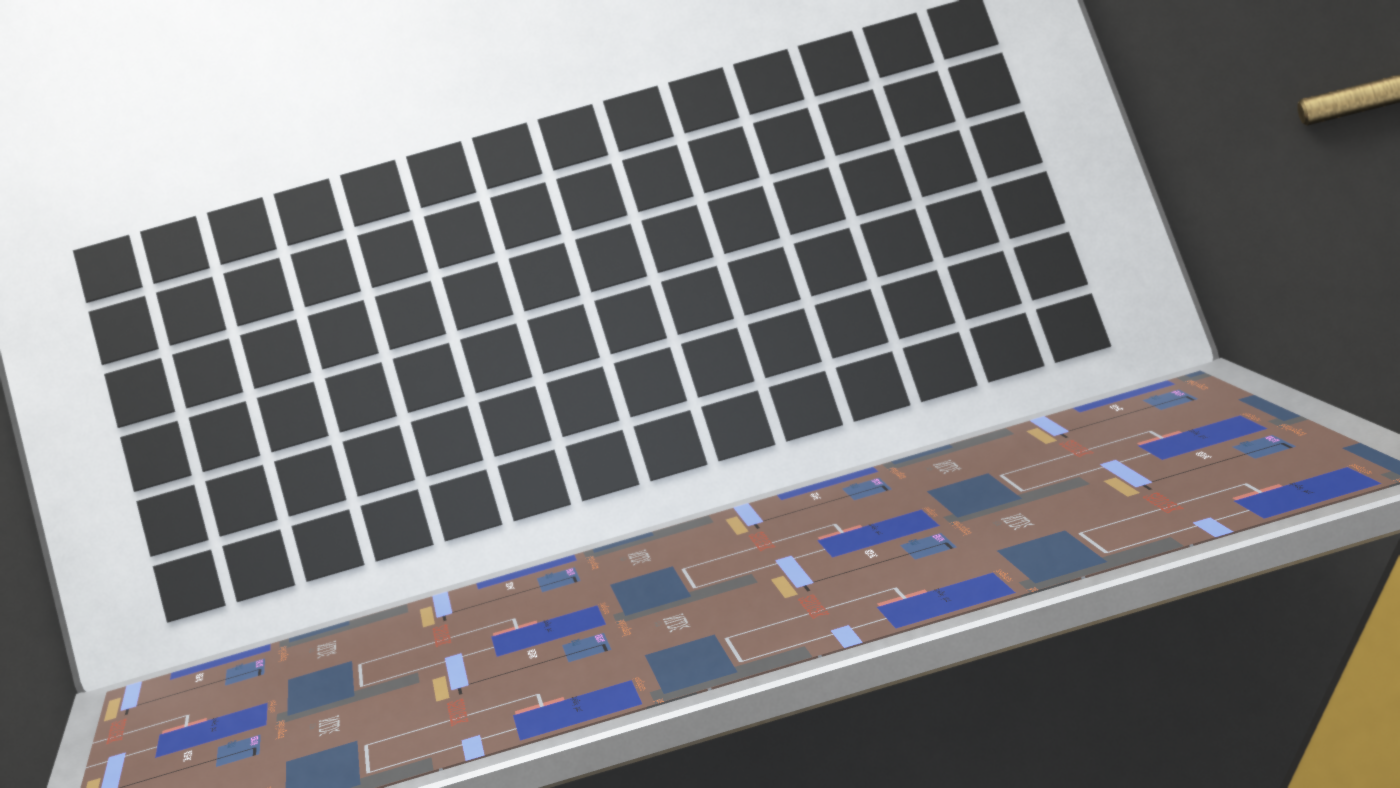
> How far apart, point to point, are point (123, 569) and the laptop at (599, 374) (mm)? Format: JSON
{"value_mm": 137}
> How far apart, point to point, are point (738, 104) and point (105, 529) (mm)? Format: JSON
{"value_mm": 209}
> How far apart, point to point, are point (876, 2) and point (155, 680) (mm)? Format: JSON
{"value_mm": 276}
